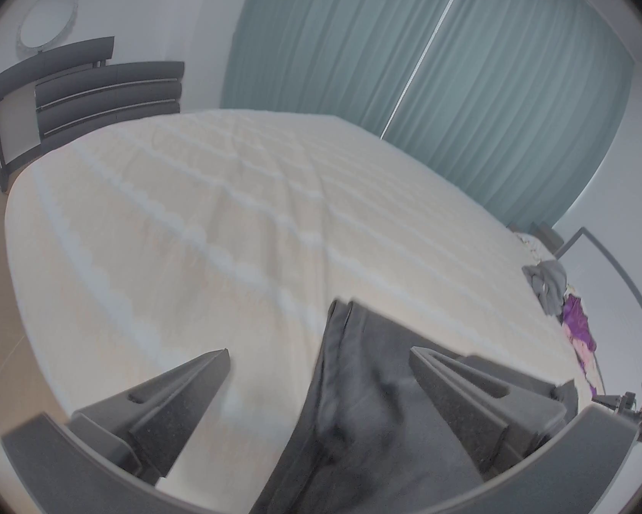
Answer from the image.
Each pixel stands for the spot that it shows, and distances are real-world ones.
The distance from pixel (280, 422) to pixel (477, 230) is 27.5 inches.
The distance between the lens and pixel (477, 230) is 20.7 inches.
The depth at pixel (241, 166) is 10.0 inches.
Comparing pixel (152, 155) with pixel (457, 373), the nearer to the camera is pixel (457, 373).
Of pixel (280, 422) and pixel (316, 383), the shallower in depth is pixel (280, 422).
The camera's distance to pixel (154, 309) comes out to 4.0 inches.
